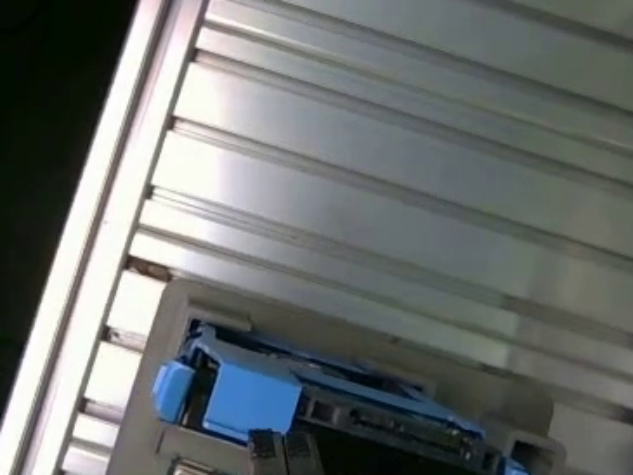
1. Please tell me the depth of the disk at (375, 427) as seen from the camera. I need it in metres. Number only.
0.222
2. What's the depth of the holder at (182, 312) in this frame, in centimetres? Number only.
34.9
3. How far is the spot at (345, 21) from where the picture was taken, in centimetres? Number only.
38.1
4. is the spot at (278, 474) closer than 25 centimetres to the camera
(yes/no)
Yes.
